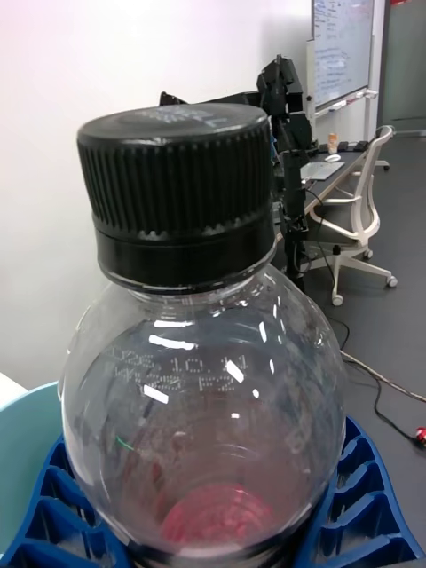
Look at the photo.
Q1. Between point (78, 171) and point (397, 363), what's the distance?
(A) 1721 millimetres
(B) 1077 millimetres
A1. (A) 1721 millimetres

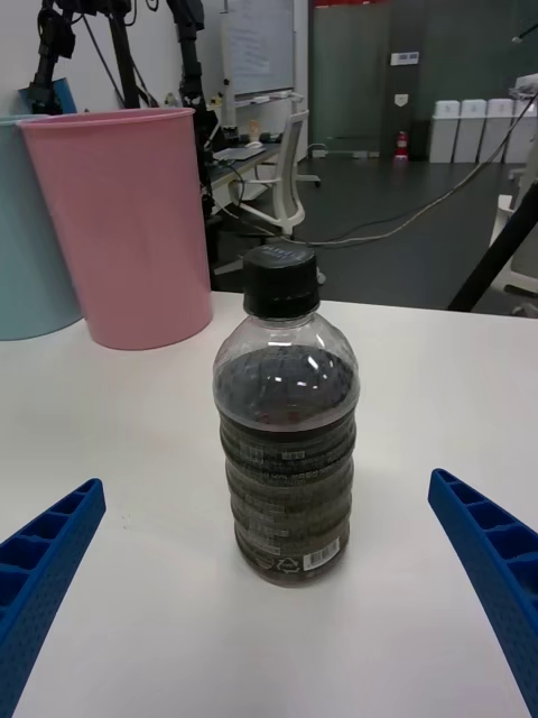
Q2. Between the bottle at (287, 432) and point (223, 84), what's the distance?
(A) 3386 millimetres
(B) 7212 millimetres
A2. (A) 3386 millimetres

